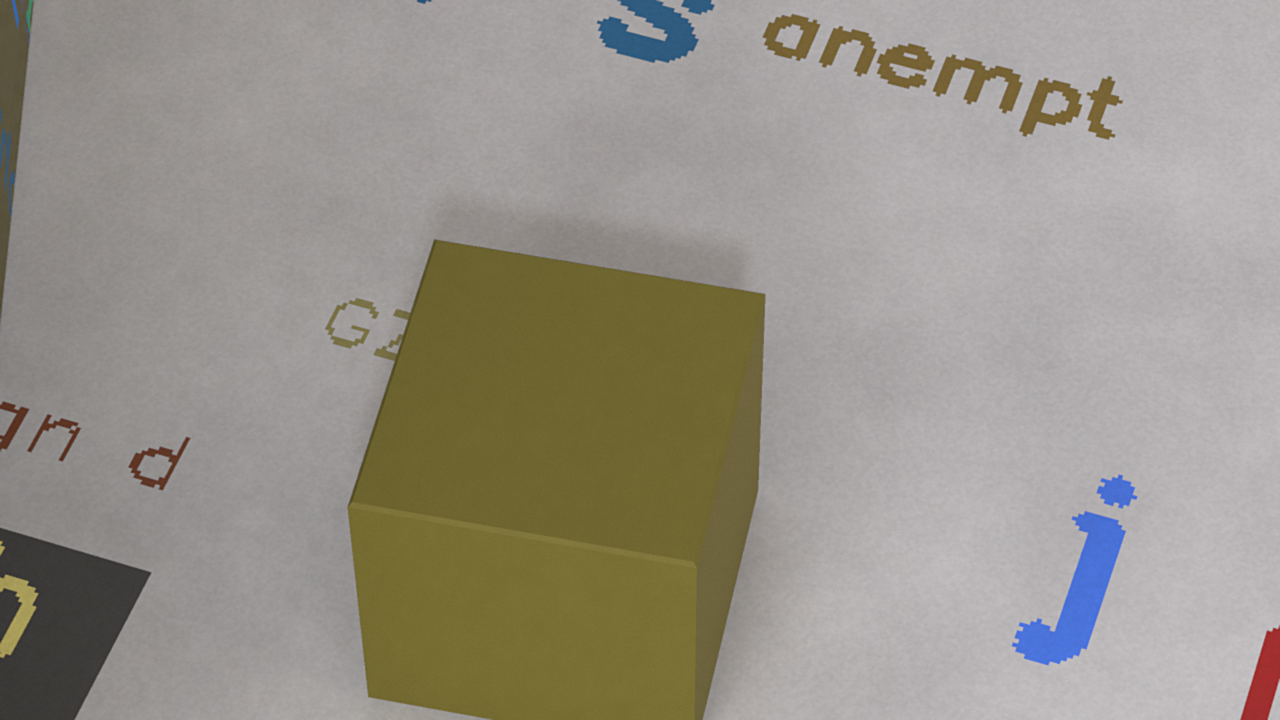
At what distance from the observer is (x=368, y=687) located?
49.7cm

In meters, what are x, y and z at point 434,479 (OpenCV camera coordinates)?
(-0.025, 0.015, 0.467)

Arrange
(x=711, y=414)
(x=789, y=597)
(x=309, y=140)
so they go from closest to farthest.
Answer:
(x=711, y=414)
(x=789, y=597)
(x=309, y=140)

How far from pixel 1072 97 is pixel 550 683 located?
136 mm

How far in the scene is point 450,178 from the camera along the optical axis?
555 millimetres

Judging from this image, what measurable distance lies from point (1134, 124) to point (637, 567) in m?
0.138

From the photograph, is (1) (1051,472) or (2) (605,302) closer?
(2) (605,302)

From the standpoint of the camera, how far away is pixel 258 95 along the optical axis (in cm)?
56.6

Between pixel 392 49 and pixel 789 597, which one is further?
pixel 392 49

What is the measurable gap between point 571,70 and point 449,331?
9.7 cm

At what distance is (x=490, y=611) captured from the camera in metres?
0.477

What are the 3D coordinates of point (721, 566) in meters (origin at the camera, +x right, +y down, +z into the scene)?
(0.011, 0.027, 0.488)

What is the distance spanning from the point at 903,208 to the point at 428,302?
0.095 m

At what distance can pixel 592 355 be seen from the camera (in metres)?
0.479

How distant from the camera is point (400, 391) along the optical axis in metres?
0.476

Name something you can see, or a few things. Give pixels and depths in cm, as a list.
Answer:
- cube (557,490): 46.6 cm

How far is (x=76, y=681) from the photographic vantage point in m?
0.501

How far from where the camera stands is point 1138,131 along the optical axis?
1.839 ft
